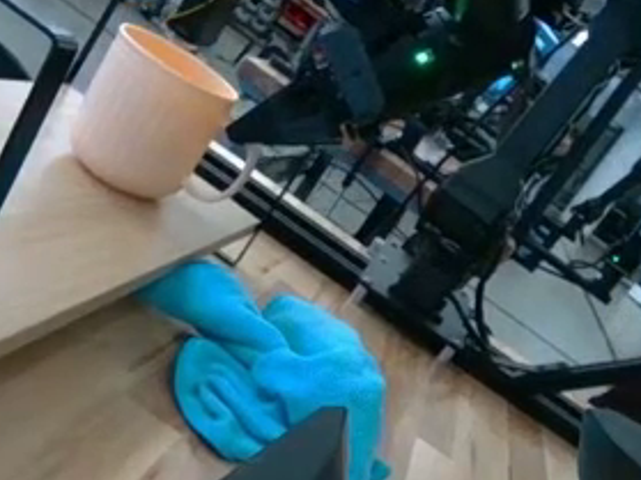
[INFO] the point at (93, 141) distance from viewpoint: 20 inches.
[INFO] deeper object, the point at (210, 442) vs the point at (276, 219): The point at (276, 219).
[INFO] viewer distance to the point at (513, 458): 25 inches.
[INFO] the point at (93, 141) ↔ the point at (210, 442) distance: 9 inches.
[INFO] camera depth of the point at (327, 373): 17 inches.
[INFO] the point at (65, 251) observed depth: 16 inches.
[INFO] camera range to the point at (47, 212): 17 inches.
